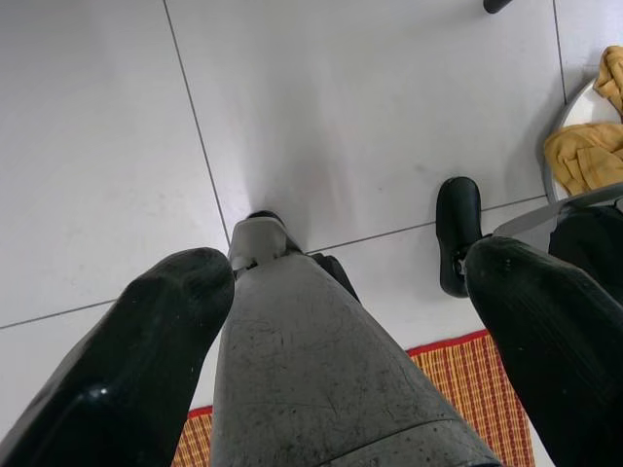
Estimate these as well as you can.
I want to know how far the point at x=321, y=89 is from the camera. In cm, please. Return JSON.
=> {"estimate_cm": 59.7}
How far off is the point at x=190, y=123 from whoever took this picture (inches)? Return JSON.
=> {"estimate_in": 23.1}
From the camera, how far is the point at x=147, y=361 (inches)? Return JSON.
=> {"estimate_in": 2.5}
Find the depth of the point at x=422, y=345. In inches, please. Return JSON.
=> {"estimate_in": 27.0}
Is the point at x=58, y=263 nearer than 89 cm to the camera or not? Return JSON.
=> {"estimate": true}
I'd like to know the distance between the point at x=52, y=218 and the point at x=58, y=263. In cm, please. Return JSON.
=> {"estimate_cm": 7.1}
